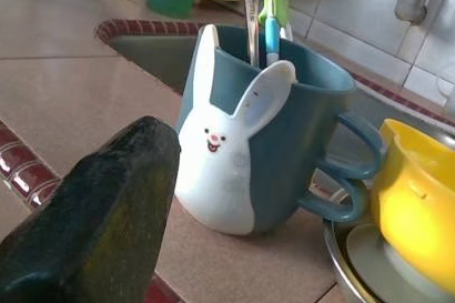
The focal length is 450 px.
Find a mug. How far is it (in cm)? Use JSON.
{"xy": [255, 128], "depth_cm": 19.9}
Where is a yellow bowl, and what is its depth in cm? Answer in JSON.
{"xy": [423, 211], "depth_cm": 20.0}
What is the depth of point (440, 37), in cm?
65.7
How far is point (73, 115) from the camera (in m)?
0.294
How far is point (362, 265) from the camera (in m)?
0.223
